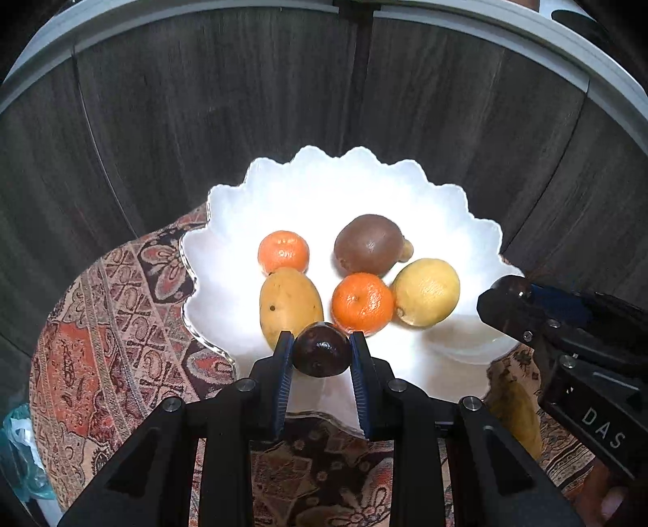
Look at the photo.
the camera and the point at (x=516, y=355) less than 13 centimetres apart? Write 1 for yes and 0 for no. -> 0
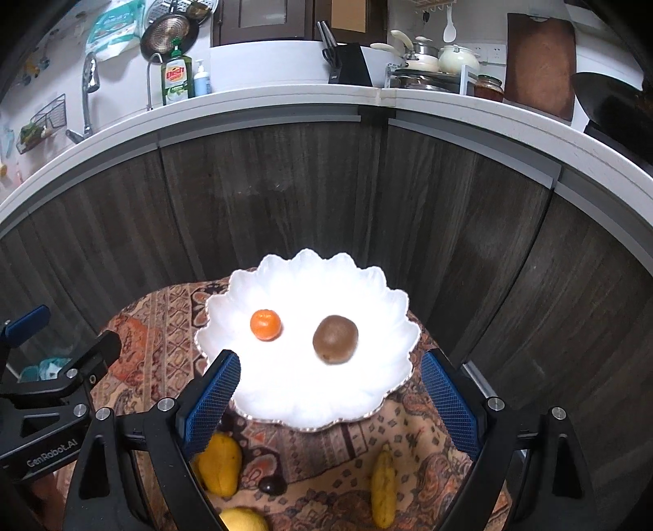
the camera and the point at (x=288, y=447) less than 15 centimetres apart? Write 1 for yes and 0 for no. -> 0
